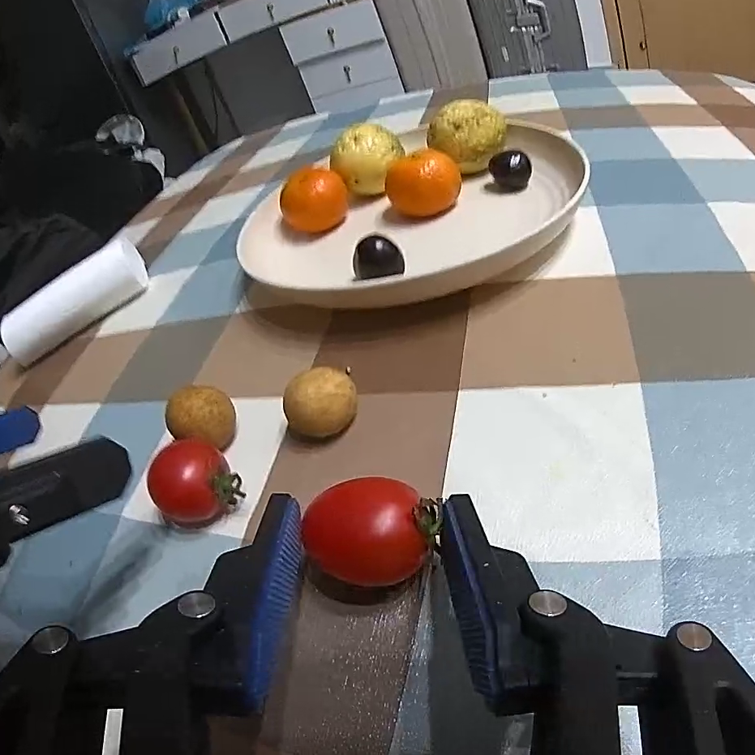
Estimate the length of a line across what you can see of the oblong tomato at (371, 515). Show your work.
True span ≈ 2.9 cm
Opposite edges: (349, 582), (385, 477)
Apparent span = sqrt((385 - 349)^2 + (582 - 477)^2) = 111 px
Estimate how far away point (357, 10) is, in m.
1.341
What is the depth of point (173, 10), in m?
1.466
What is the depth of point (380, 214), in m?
0.300
